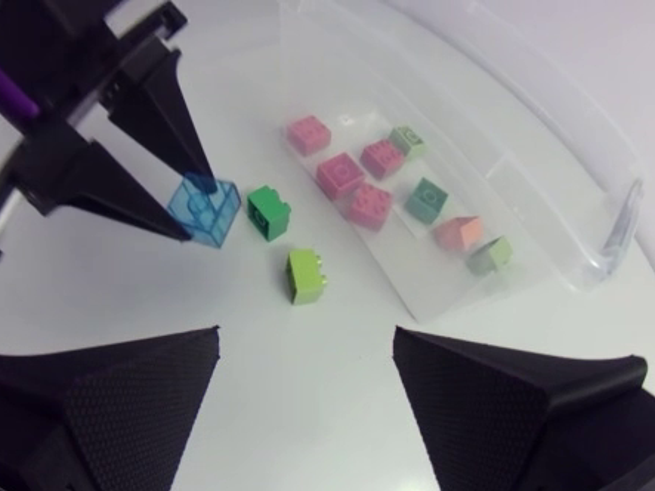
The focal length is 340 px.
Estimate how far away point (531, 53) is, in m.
0.420
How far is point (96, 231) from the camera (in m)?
0.257
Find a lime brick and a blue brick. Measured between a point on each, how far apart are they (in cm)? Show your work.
Lime brick: at (308, 274), depth: about 23.5 cm
Blue brick: at (209, 210), depth: about 17.1 cm
Difference across the image: about 6.4 cm
Depth difference = 23.5 - 17.1 = 6.4 cm
Total distance = sqrt(difference across the image^2 + depth difference^2) = sqrt(6.4^2 + 6.4^2) = 9.1 cm
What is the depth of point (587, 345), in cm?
27.6
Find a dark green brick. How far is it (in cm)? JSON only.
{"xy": [268, 210], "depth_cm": 25.5}
